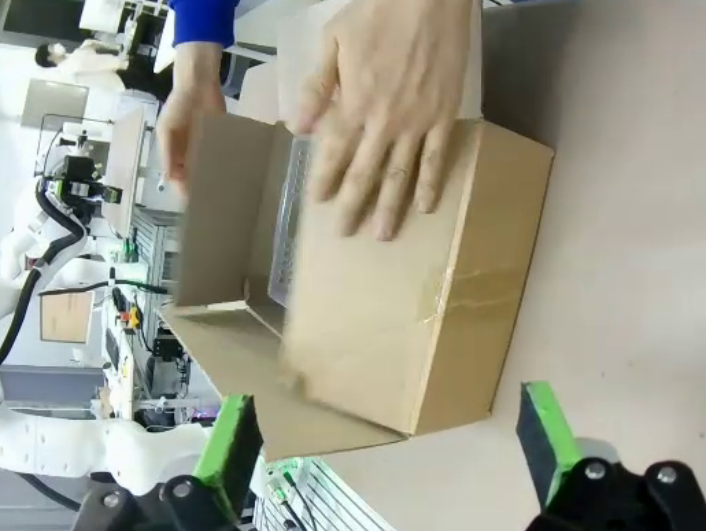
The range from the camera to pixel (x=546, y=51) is 15.8in.
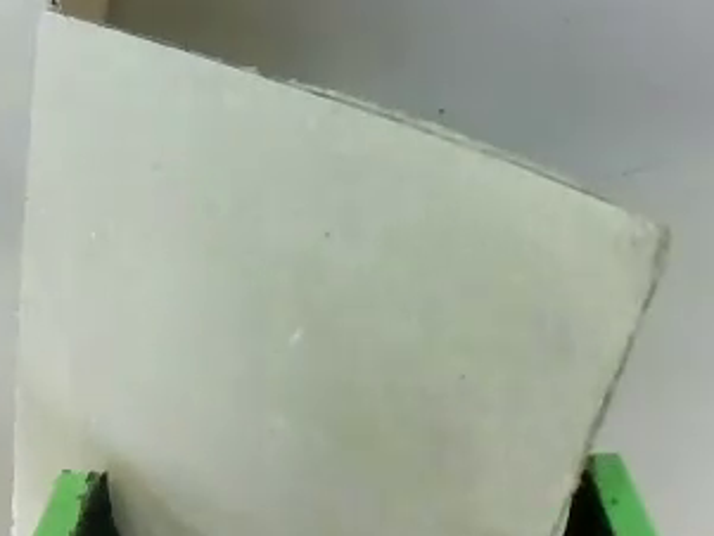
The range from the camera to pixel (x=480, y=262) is 3.7in.
